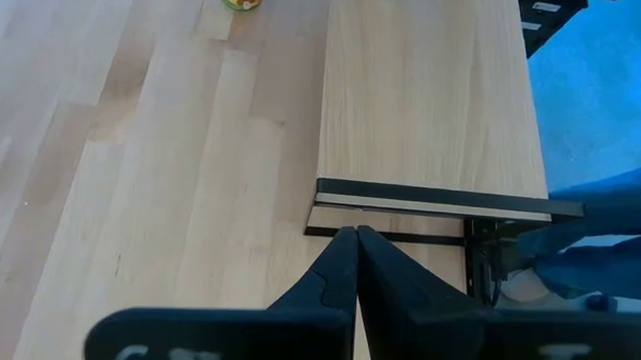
camera range to the spot at pixel (239, 84)	18 in.
nearest pick (the shelf at (428, 94), the spot at pixel (572, 92))	The shelf at (428, 94).
sensor-to-spot at pixel (618, 35) distance	67 in.
farther from viewpoint the spot at pixel (500, 15) vs the spot at pixel (158, 163)	The spot at pixel (158, 163).
camera depth of the spot at pixel (220, 196)	16 in.
